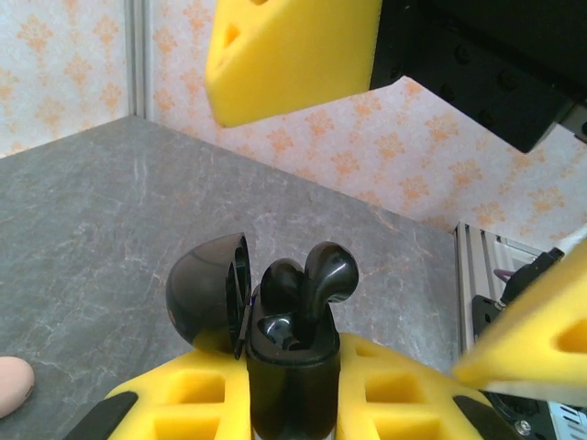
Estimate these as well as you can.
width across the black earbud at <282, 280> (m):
0.01
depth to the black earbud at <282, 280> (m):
0.09
